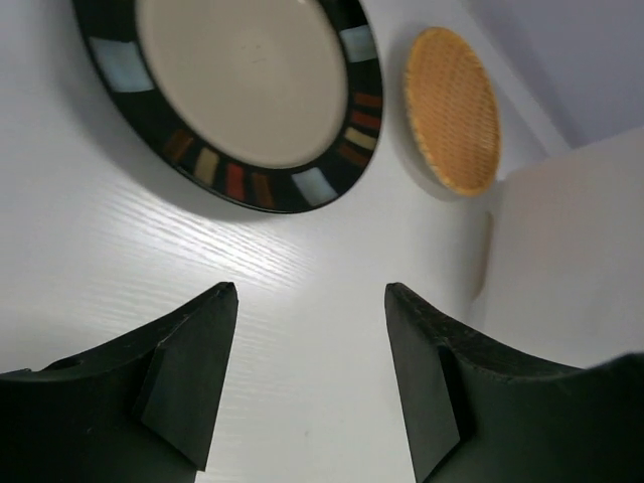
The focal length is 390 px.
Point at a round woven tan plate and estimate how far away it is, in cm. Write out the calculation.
Pixel: (453, 110)
Edges: (432, 29), (474, 195)
Span in the image = sqrt((474 - 432)^2 + (195 - 29)^2) = 171 px
Real span ≈ 17.2 cm
Depth = focal length * real span / span in the image = 390 * 17.2 / 171 = 39.2 cm
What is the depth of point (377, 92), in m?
0.322
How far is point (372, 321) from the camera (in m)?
0.329
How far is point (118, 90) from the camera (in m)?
0.192
